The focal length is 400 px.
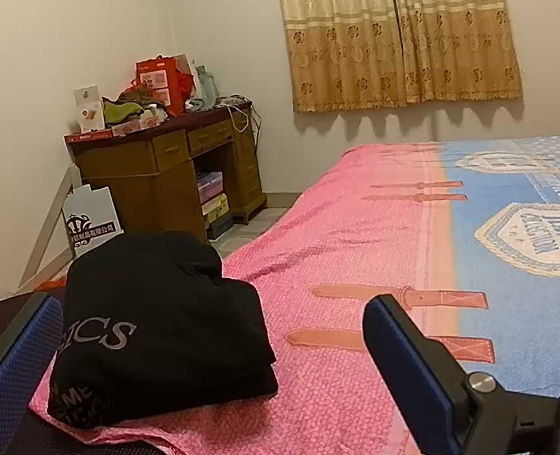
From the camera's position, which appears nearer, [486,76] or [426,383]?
[426,383]

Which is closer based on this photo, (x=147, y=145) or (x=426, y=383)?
(x=426, y=383)

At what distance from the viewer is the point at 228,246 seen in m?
2.15

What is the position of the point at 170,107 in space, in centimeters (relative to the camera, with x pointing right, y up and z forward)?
(-62.8, 69.6, 215.1)

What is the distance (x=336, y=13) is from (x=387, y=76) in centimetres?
47.5

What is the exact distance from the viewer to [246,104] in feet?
7.91

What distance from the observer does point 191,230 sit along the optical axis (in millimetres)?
1906

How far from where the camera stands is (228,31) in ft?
7.79

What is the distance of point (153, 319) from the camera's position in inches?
14.64

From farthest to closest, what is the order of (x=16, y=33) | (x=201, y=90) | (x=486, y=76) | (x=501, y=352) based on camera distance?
(x=201, y=90)
(x=486, y=76)
(x=16, y=33)
(x=501, y=352)

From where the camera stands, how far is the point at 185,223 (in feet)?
6.12

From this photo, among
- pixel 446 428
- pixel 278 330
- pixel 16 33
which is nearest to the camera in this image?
pixel 446 428

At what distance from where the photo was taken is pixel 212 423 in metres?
0.37

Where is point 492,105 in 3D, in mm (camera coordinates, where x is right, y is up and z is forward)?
(1263, 651, 1965)

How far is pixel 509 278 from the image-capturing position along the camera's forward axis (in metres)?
0.53

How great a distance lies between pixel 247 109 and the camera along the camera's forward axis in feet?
7.98

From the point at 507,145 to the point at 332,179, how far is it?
28.54 inches

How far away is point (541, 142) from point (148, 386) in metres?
1.53

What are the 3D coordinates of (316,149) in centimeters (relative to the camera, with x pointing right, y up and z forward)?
(23.9, 49.1, 247.7)

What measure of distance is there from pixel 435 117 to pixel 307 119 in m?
0.81

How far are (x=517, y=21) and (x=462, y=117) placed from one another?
68.0cm

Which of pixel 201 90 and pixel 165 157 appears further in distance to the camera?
pixel 201 90

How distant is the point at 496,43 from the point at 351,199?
1.65 meters
